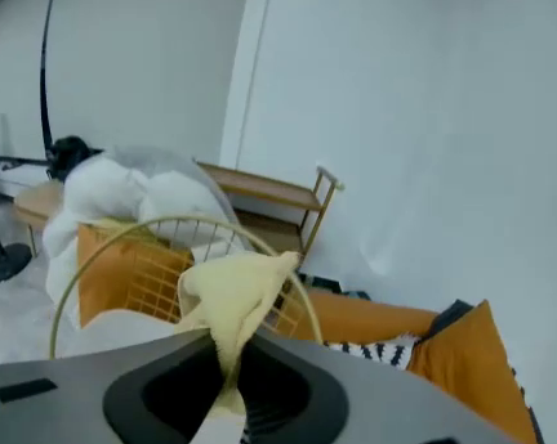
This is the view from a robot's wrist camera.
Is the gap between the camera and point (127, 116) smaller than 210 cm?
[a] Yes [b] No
a

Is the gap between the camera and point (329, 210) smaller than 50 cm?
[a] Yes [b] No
b

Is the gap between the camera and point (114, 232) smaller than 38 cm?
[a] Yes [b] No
b

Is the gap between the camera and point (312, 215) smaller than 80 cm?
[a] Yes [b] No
b

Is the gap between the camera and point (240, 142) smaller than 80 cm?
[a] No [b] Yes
a

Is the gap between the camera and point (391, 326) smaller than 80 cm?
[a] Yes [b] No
a

